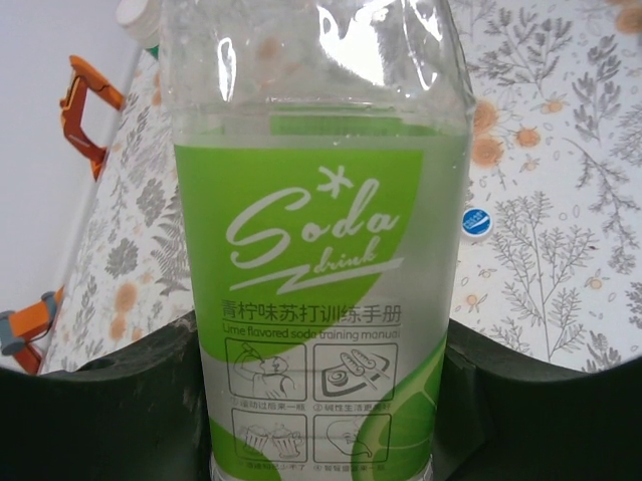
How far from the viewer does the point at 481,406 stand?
0.231ft

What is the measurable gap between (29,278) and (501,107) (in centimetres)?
66.9

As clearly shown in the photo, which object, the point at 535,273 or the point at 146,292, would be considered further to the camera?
the point at 146,292

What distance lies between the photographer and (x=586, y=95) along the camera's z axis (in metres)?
0.365

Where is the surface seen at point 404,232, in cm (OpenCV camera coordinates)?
(1.4, -0.1, 6.9)

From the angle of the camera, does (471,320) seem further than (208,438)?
Yes

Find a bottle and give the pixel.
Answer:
[321,261]

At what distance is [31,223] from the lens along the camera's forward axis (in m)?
0.575

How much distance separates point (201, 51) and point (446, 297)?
6.4cm

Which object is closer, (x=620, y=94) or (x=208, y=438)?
(x=208, y=438)

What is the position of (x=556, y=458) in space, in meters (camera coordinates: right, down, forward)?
(0.031, 0.029, 0.051)

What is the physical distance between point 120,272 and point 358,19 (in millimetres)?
567

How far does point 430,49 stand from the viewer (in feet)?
0.218

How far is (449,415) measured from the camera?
84 millimetres

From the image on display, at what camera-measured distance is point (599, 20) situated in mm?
380

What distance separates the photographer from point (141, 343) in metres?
0.087

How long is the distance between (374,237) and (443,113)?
0.080 feet

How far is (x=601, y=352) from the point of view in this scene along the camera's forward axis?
307 millimetres
